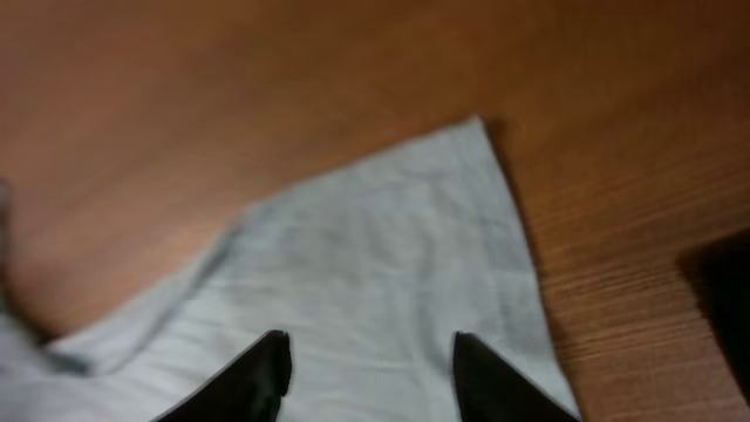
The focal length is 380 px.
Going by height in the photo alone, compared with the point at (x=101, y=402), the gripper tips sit higher.
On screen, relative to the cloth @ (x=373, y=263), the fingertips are lower.
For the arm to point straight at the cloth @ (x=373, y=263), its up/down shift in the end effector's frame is 4 centimetres down.
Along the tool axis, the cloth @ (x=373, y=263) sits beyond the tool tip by 10 centimetres.
